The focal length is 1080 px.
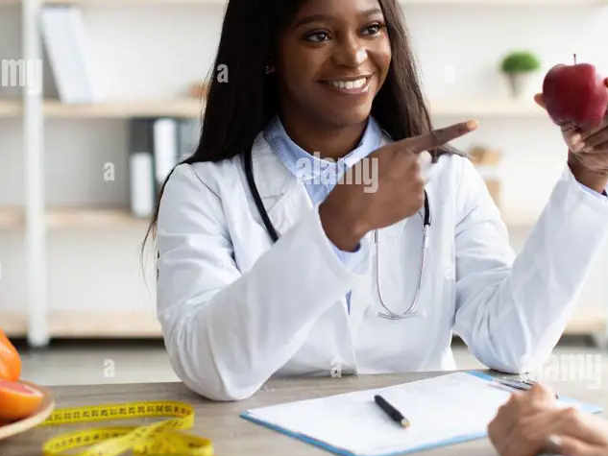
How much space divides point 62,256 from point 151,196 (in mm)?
525

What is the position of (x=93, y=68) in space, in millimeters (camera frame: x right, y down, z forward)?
(-831, -631, 4282)

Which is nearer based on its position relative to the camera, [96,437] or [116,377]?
[96,437]

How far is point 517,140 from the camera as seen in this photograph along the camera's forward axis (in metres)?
4.28

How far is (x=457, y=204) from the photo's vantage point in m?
1.75

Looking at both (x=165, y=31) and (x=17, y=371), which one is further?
(x=165, y=31)

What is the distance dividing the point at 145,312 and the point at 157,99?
85 cm

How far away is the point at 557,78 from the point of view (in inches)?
58.9

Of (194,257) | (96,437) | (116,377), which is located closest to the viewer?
(96,437)

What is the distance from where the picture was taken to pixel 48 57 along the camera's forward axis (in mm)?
4134

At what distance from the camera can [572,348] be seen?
4.14 m

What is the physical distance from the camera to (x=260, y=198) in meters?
1.68

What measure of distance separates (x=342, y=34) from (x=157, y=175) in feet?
8.24

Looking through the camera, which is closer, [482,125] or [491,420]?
[491,420]

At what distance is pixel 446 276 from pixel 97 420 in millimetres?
663

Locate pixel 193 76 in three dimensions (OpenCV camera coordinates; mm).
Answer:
(-437, -601, 4278)

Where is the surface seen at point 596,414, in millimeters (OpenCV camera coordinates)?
(337, 214, 1234)

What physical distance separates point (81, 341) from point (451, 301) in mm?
2830

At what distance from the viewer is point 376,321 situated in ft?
5.42

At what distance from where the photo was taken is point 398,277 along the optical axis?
1.68 meters

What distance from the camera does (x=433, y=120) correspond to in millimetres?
4229

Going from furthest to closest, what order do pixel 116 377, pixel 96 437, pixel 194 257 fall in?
pixel 116 377, pixel 194 257, pixel 96 437

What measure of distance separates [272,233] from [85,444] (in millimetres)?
584
